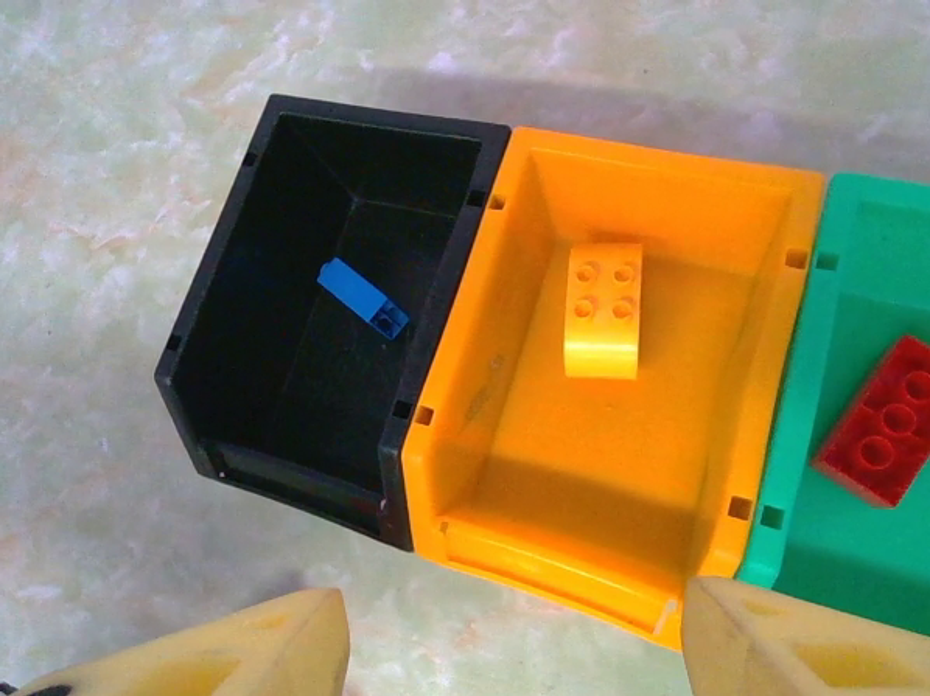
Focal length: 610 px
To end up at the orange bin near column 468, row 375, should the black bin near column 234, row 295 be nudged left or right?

right

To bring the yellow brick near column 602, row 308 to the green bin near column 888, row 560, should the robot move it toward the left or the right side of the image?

right

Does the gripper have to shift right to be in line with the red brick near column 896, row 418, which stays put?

yes

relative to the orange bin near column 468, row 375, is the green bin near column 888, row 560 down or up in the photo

down

